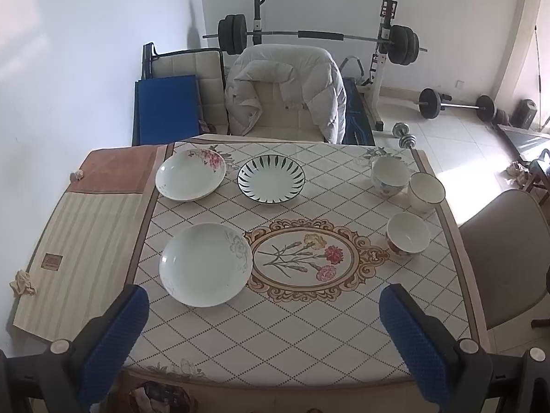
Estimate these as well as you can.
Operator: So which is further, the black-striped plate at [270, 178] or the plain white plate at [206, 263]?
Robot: The black-striped plate, I'd say.
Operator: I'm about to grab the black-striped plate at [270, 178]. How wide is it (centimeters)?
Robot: Just about 18.4cm.
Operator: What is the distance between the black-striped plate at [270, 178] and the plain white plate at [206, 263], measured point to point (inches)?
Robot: Just about 12.0in.
